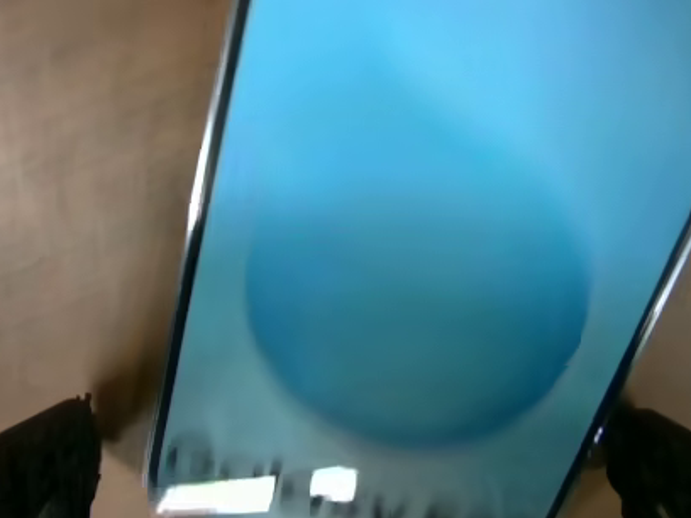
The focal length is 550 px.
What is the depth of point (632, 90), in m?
0.075
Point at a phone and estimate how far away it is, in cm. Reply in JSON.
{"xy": [490, 92], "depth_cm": 7.5}
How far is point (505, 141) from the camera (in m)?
0.077
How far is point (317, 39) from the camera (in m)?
0.075
